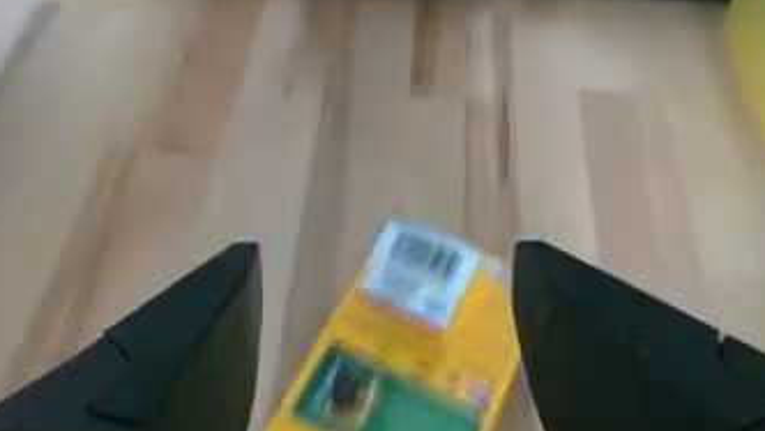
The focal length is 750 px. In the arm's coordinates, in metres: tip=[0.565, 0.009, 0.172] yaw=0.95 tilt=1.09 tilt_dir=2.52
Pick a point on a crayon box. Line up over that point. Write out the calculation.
Crayon box: at (392, 392)
Where the gripper would land: below the image
Error right in the image ~ 0.013 m
Error up in the image ~ 0.055 m
Image right, in the arm's axes = (cos(yaw), sin(yaw)) = (cos(0.95), sin(0.95)) = (0.582, 0.813)
Image up, in the arm's axes = (-sin(yaw), cos(yaw)) = (-0.813, 0.582)
Move = error right * image right + error up * image up = 0.013 * (0.582, 0.813) + 0.055 * (-0.813, 0.582) = (-0.037, 0.043) m
Target = tip + move = (0.565, 0.009) + (-0.037, 0.043) = (0.528, 0.052) m
Distance to move = sqrt((-0.037)**2 + 0.043**2) = 0.057 m
Lined up to begin with (within 0.02 m)? 0.057 >= 0.02, so no
